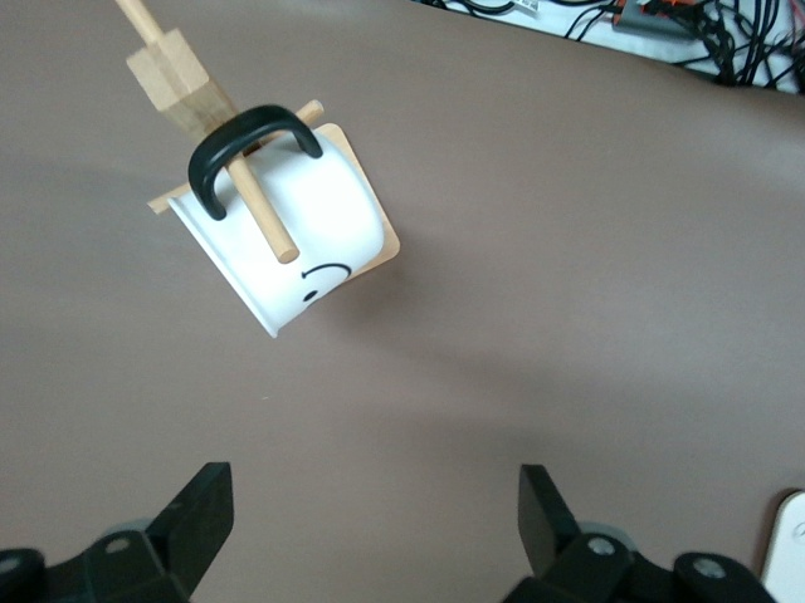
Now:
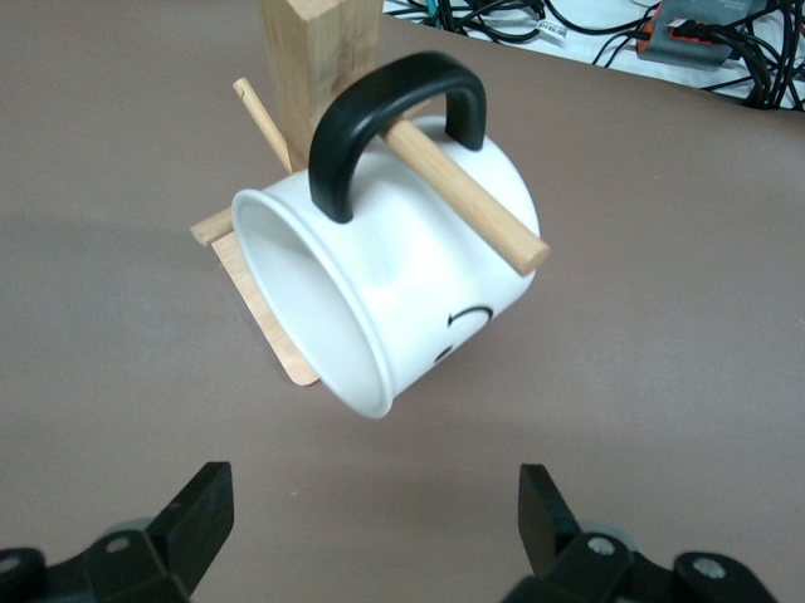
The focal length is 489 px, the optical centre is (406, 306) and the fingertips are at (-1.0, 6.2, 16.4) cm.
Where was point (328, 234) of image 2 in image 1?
[210, 227]
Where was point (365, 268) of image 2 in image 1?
[237, 248]
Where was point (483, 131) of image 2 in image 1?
[318, 146]
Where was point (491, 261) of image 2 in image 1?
[326, 235]
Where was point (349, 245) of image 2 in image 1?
[224, 234]
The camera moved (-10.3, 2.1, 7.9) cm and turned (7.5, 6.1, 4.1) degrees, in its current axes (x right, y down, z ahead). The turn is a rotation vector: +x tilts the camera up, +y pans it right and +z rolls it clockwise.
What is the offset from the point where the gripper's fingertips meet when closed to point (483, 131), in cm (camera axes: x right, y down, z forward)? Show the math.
In image 1: (318, 146)
Lens distortion: small
Without the rotation = (318, 146) rotated by (-7.5, -6.1, -4.1) degrees = (258, 220)
Parallax in x = 258 - 483 = -225 px
Pixels from centre = 258 - 406 = -148 px
Depth = (focal length * move right - pixels from centre * move ahead) / parallax = (489 * (-10.3) - (-148) * 7.9) / (-225) = (-5036.7 - (-1169.2)) / (-225) = -3867.5 / (-225) = 17.2 cm
Right of the camera = (x - centre x) * depth / focal length = (483 - 406) * 17.2 / 489 = 2.7 cm
Down from the camera = (y - centre y) * depth / focal length = (131 - 306) * 17.2 / 489 = -6.2 cm
Offset = (right, down, depth) - fingertips = (2.7, -6.2, 17.2) - (-1.0, 6.2, 16.4) = (3.7, -12.4, 0.8) cm
Would the fingertips close on that exact spot? no
